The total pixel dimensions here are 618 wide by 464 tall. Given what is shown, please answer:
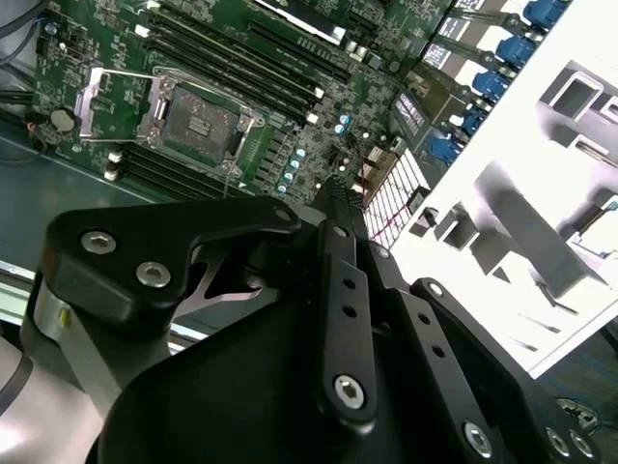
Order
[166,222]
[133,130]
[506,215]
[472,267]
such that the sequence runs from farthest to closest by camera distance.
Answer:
1. [472,267]
2. [506,215]
3. [133,130]
4. [166,222]

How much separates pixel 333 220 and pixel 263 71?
0.232m

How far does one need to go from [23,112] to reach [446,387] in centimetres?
43.7

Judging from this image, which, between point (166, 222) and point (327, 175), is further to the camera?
point (327, 175)

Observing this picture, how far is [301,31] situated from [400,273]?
251 millimetres

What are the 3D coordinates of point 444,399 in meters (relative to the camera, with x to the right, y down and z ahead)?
(0.025, 0.031, 0.069)

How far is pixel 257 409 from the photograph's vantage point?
62mm

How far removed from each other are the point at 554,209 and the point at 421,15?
0.796 feet

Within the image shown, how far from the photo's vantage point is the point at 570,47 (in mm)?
168

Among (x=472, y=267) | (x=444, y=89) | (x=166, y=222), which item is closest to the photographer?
(x=166, y=222)

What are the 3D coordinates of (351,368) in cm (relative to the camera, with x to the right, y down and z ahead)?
(0.8, 2.4, 6.7)

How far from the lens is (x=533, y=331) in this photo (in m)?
0.495

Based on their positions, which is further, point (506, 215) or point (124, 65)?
point (506, 215)

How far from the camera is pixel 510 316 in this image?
48.2 centimetres

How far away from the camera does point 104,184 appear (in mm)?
370

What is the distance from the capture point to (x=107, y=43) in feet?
1.024

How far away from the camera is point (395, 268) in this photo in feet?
0.400

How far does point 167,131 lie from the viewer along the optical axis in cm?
34.6

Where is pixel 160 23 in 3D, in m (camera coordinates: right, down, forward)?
(-0.115, -0.162, 0.298)

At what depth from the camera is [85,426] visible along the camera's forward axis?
1.284 ft

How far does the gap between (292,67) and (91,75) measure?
151 mm

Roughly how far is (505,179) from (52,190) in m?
0.422

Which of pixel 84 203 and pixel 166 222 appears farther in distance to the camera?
pixel 84 203
